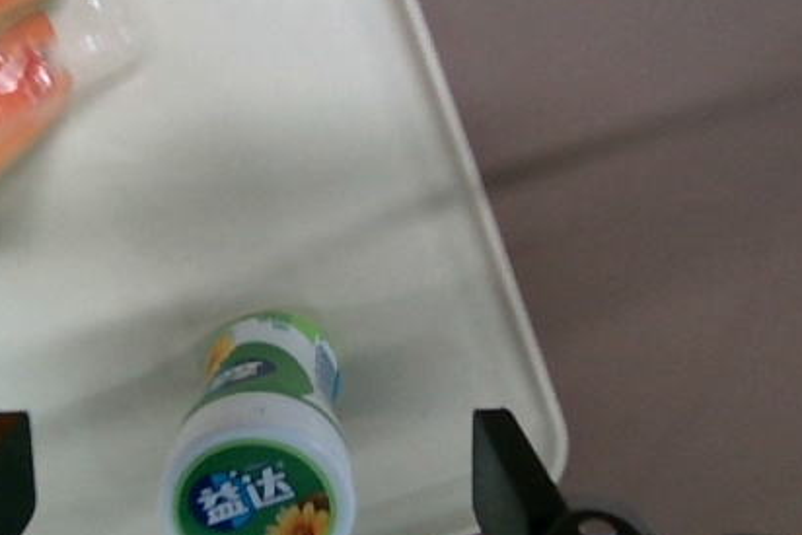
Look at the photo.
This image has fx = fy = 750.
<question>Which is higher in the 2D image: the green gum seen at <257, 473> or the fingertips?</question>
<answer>the fingertips</answer>
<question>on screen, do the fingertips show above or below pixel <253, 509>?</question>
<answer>above</answer>
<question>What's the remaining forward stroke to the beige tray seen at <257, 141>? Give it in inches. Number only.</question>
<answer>4.4</answer>
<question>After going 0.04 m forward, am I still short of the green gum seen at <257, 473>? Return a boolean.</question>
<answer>false</answer>
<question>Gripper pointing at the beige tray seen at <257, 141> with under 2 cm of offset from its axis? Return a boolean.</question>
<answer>false</answer>
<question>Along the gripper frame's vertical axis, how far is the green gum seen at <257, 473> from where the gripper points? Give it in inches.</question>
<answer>down by 0.9</answer>
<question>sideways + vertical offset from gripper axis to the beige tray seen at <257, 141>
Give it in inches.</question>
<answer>left by 0.3, up by 1.8</answer>
